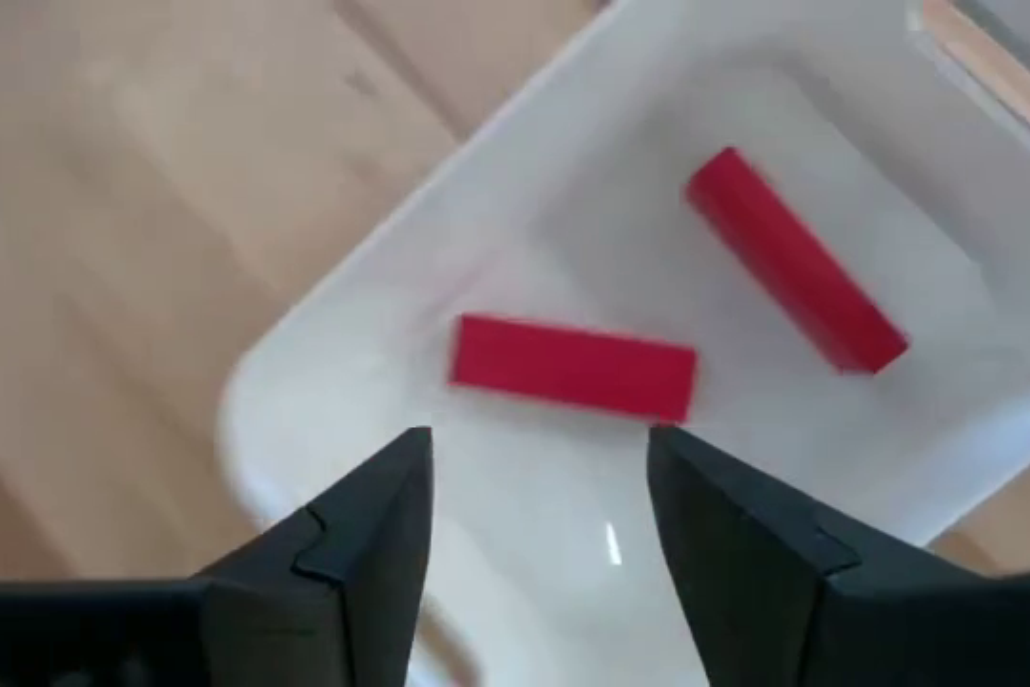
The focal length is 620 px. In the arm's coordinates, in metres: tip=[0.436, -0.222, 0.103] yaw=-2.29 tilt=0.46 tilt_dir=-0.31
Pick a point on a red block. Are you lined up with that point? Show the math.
Red block: at (840, 317)
Going straight down, the gripper lands at: (577, 420)
Error right in the image ≈ 0.079 m
Error up in the image ≈ 0.032 m
Image right, in the arm's axes = (cos(yaw), sin(yaw)) = (cos(-2.29), sin(-2.29)) = (-0.659, -0.752)
Image up, in the arm's axes = (-sin(yaw), cos(yaw)) = (0.752, -0.659)
Move = error right × image right + error up × image up = 0.079 × (-0.659, -0.752) + 0.032 × (0.752, -0.659) = (-0.028, -0.080) m
New position = tip + move = (0.436, -0.222) + (-0.028, -0.080) = (0.408, -0.302) m
Length of the move = √((-0.028)² + (-0.080)²) = 0.085 m
Lined up (within 0.02 m)? 0.085 ≥ 0.02, so no
